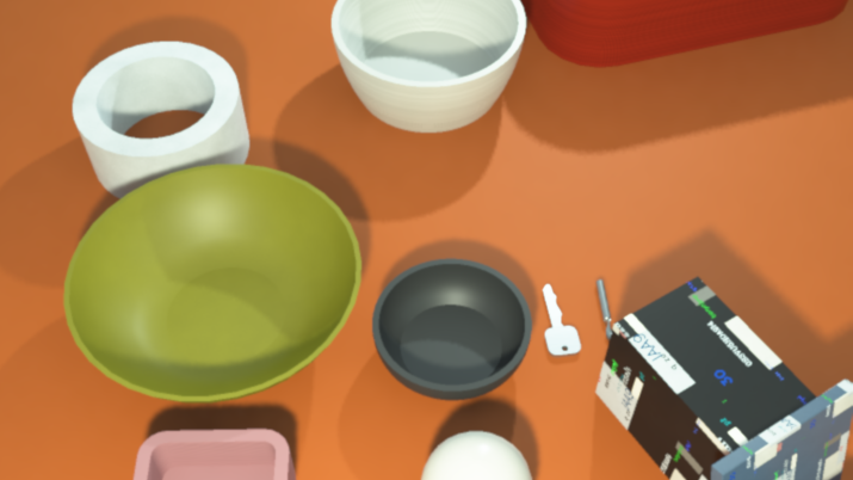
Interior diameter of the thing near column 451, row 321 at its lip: 8.3cm
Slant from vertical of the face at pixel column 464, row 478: 69 degrees
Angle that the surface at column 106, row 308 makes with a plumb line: 41 degrees
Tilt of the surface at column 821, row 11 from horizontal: 90 degrees
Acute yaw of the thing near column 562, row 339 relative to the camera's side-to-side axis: 82 degrees
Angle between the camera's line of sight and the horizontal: 51 degrees
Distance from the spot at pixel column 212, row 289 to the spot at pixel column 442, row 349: 14.6cm
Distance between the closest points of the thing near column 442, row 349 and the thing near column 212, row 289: 1.4cm
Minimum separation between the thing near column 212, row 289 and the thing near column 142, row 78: 1.4cm
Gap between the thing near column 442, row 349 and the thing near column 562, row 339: 1.9cm
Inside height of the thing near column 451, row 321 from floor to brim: 2.5cm
